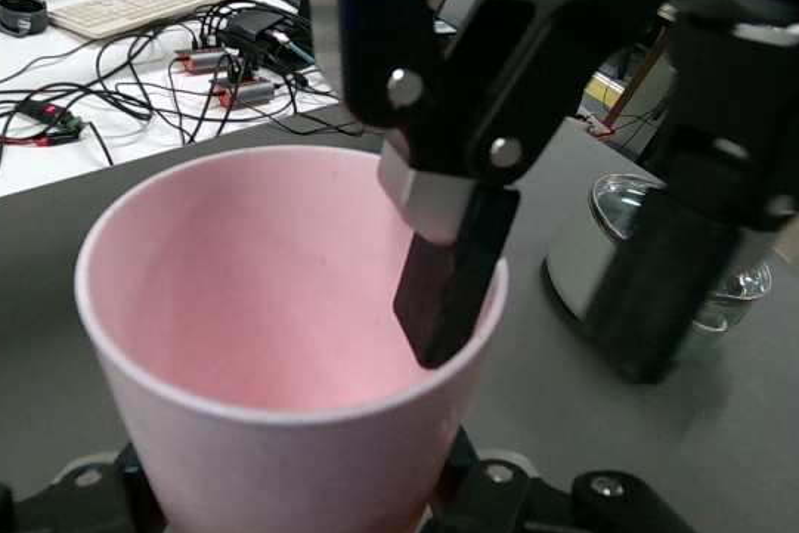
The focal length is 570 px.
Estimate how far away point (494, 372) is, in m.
0.660
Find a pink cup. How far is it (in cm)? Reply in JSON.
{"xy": [290, 428], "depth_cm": 7.0}
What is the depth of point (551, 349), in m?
0.714
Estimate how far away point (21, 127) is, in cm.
75.7
